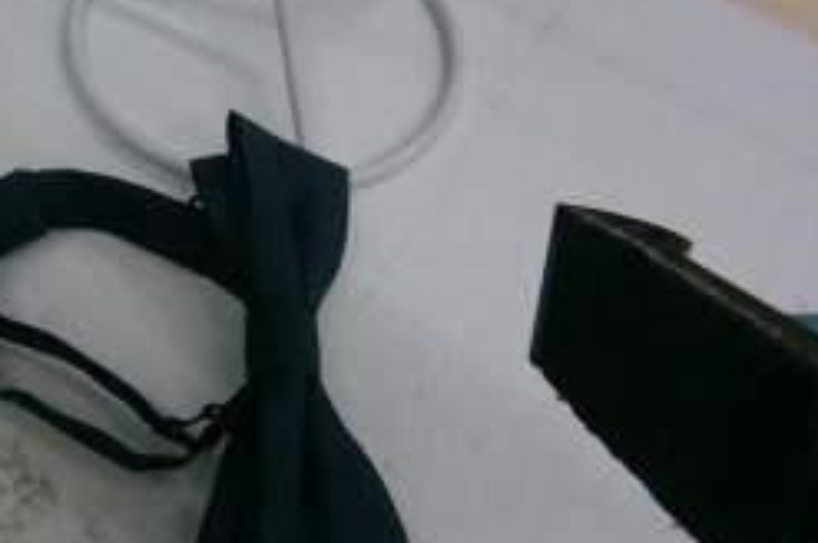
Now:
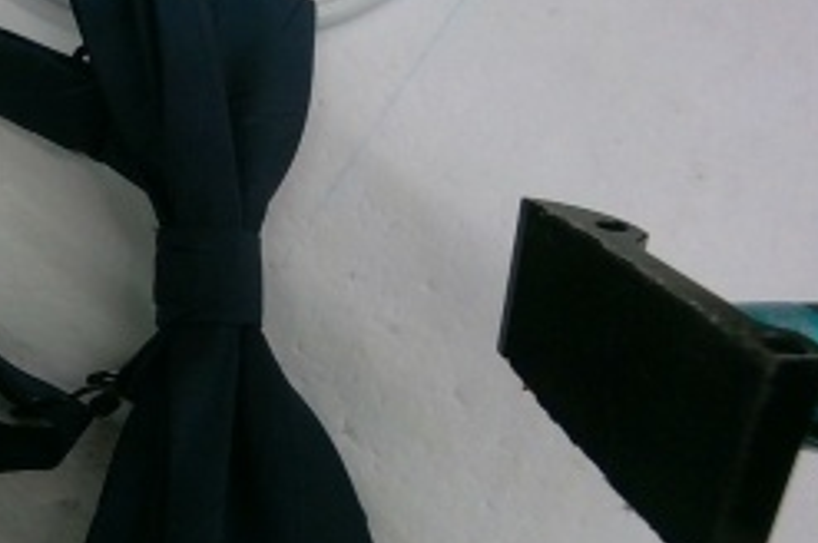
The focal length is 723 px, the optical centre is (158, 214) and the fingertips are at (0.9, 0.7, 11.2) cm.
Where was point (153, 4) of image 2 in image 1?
[245, 169]
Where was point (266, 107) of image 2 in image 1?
[318, 235]
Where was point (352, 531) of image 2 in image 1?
[392, 530]
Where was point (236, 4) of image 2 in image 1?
[296, 170]
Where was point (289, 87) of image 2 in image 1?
[333, 223]
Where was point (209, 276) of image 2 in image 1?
[284, 342]
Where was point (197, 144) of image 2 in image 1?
[273, 256]
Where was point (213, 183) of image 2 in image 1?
[284, 280]
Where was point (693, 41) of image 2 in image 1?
[629, 196]
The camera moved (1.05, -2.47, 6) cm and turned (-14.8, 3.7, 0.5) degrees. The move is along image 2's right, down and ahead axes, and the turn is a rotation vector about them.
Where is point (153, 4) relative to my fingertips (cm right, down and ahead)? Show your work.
Same point in image 1: (245, 169)
Lens distortion: small
With the camera's turn undone = (245, 169) rotated by (14.8, -3.7, -0.5) degrees = (200, -26)
Shift in x = 200 - 153 = 47 px
Pixels from centre = 200 - 158 = 42 px
Depth = (focal length * move right - pixels from centre * move ahead) / shift = (723 * 1.05 - 42 * 6) / 47 = (759.15 - 252) / 47 = 507.15 / 47 = 10.8 cm
Right of the camera = (x - centre x) * depth / focal length = (153 - 158) * 10.8 / 723 = -0.1 cm
Down from the camera = (y - centre y) * depth / focal length = (4 - 214) * 10.8 / 723 = -3.1 cm
From the fingertips = (right, down, depth) - fingertips = (-0.1, -3.1, 10.8) - (0.9, 0.7, 11.2) = (-1.0, -3.8, -0.4) cm
Would the fingertips close on that exact spot? no
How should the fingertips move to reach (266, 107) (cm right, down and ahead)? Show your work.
Same point in image 1: (318, 235)
Lens distortion: small
With the camera's turn undone = (318, 235) rotated by (14.8, -3.7, -0.5) degrees = (272, 45)
Shift in y = 45 - 107 = -62 px
Pixels from centre = 45 - 214 = -169 px
Depth = (focal length * move down - pixels from centre * move ahead) / shift = (723 * (-2.47) - (-169) * 6) / (-62) = (-1785.81 - (-1014)) / (-62) = -771.81 / (-62) = 12.4 cm
Right of the camera = (x - centre x) * depth / focal length = (266 - 158) * 12.4 / 723 = 1.9 cm
Down from the camera = (y - centre y) * depth / focal length = (107 - 214) * 12.4 / 723 = -1.8 cm
From the fingertips = (right, down, depth) - fingertips = (1.9, -1.8, 12.4) - (0.9, 0.7, 11.2) = (1.0, -2.5, 1.2) cm
Would the fingertips close on that exact spot? no
